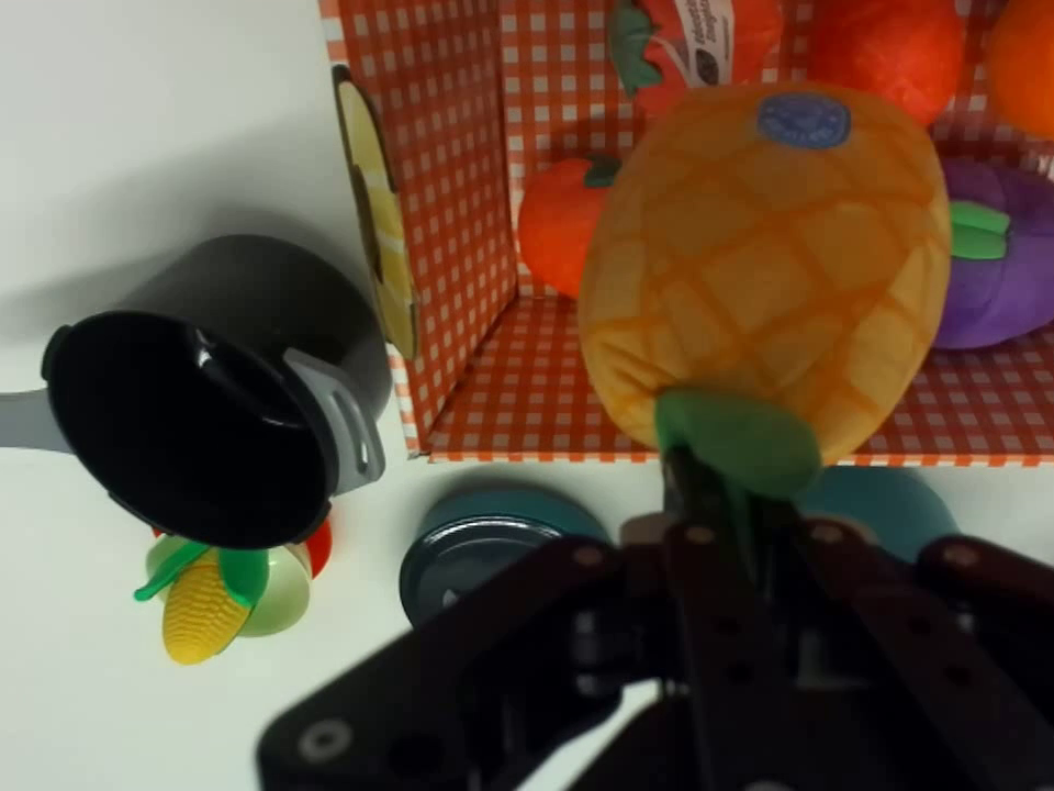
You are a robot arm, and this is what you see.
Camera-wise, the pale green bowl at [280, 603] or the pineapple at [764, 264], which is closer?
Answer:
the pineapple
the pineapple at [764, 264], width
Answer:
around 0.073 m
